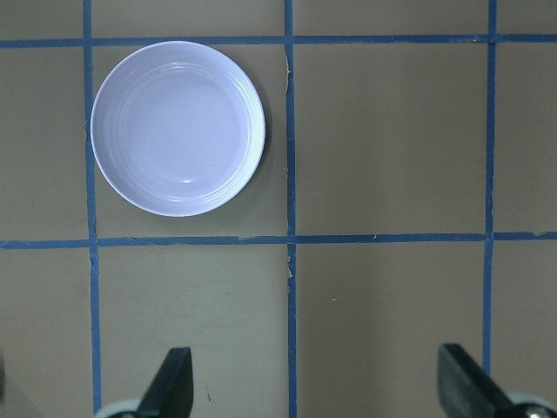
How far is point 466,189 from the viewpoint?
49.4cm

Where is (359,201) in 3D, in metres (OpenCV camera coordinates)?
(0.096, -0.011, 0.495)

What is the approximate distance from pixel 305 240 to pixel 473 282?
0.699 ft

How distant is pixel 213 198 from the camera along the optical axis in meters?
0.480

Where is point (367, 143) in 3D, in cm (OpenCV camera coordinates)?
(10.6, -8.2, 49.3)

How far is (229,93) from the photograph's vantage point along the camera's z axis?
0.484 metres

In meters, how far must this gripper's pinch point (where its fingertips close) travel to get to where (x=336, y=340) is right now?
0.362

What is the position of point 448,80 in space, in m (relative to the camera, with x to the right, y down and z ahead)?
(0.203, -0.158, 0.489)

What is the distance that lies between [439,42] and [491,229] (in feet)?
0.777

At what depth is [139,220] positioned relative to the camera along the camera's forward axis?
49.7cm

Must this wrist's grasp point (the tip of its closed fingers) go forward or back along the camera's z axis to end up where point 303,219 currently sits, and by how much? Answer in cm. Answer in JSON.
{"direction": "forward", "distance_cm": 33.6}

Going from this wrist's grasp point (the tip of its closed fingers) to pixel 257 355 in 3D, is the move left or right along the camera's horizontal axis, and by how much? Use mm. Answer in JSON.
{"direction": "left", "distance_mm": 42}

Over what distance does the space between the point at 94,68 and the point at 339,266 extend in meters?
0.385

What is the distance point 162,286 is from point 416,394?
345 millimetres

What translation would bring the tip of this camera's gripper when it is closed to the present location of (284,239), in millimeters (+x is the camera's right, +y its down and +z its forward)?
(-8, -22, 337)

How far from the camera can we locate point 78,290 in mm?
500

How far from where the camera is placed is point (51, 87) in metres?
0.490

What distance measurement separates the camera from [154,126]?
48.9 cm

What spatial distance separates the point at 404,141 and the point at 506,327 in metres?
0.265

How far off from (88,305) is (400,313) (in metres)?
0.388

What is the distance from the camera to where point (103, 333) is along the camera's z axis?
19.78 inches

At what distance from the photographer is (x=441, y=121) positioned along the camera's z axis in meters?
0.491
